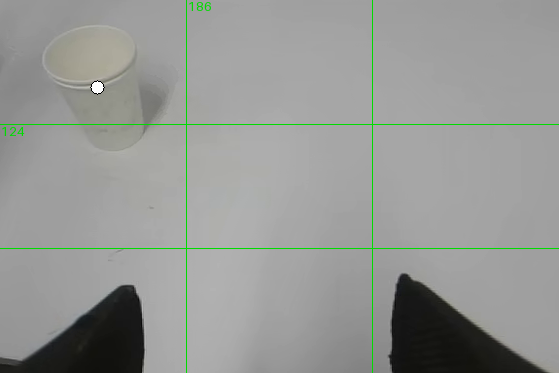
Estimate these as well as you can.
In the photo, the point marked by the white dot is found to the left of the gripper.
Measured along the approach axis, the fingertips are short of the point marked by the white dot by 286 mm.
